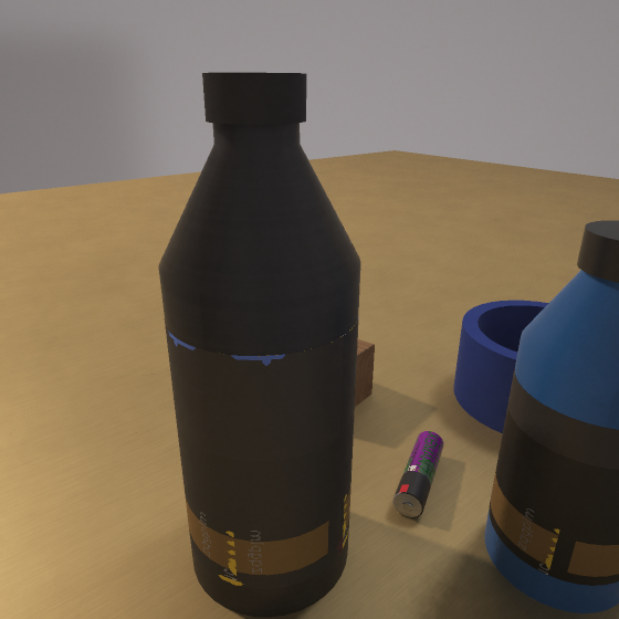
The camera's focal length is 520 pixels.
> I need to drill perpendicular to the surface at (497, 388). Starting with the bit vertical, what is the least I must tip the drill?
90 degrees
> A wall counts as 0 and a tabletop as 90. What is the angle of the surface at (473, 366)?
0 degrees
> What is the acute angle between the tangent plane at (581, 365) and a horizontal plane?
62 degrees
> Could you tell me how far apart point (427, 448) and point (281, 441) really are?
12.4 centimetres
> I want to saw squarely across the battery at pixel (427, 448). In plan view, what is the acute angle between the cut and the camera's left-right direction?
23 degrees
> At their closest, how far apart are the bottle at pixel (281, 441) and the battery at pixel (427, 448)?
2.5 centimetres
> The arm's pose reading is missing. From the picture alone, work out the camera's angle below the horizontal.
24 degrees
